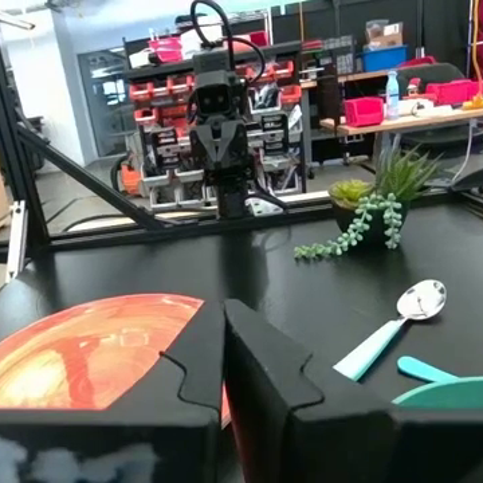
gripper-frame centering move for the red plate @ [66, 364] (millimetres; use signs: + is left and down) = 123, 207
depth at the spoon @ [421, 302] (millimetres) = 416
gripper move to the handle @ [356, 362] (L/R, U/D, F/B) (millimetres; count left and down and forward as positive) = -137, 162, 201
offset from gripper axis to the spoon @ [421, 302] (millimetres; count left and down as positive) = -227, 145
